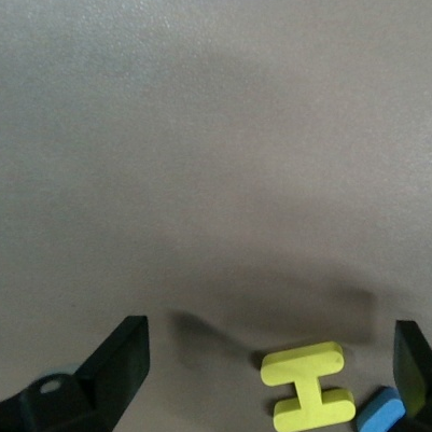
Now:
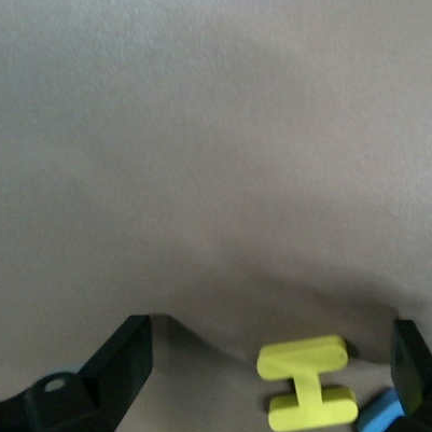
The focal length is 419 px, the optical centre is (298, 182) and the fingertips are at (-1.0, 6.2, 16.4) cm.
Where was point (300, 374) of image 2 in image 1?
[301, 379]
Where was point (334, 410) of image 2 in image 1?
[333, 411]
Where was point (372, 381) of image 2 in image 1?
[368, 380]
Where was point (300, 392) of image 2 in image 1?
[301, 396]
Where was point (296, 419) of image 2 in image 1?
[299, 421]
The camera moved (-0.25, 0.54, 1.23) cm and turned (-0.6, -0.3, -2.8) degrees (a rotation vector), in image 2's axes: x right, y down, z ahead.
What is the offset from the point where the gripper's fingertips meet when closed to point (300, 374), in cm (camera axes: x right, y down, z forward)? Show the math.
Match in image 1: (301, 379)
Lens distortion: small
Corrected for the turn = (301, 379) rotated by (0.6, 0.3, 2.8) degrees = (294, 374)
Parallax in x = 294 - 300 = -6 px, too small to triangulate
Estimated depth ~ 14.4 cm
Right of the camera = (x - centre x) * depth / focal length = (300 - 298) * 14.4 / 419 = 0.1 cm
Down from the camera = (y - centre y) * depth / focal length = (374 - 182) * 14.4 / 419 = 6.6 cm
From the fingertips = (right, down, depth) - fingertips = (0.1, 6.6, 14.4) - (-1.0, 6.2, 16.4) = (1.1, 0.4, -2.0) cm
Is that point where the fingertips would close? yes
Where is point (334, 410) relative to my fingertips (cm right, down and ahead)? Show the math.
Match in image 1: (333, 411)
Lens distortion: small
Corrected for the turn = (333, 411) rotated by (0.6, 0.3, 2.8) degrees = (324, 407)
Parallax in x = 324 - 334 = -10 px
Pixels from centre = 324 - 298 = 26 px
Depth = (focal length * move right - pixels from centre * move ahead) / parallax = (419 * (-0.25) - 26 * 1.23) / (-10) = (-104.75 - 31.98) / (-10) = -136.73 / (-10) = 13.7 cm
Right of the camera = (x - centre x) * depth / focal length = (334 - 298) * 13.7 / 419 = 1.2 cm
Down from the camera = (y - centre y) * depth / focal length = (410 - 182) * 13.7 / 419 = 7.5 cm
From the fingertips = (right, down, depth) - fingertips = (1.2, 7.5, 13.7) - (-1.0, 6.2, 16.4) = (2.2, 1.3, -2.7) cm
Is that point where the fingertips would close? maybe
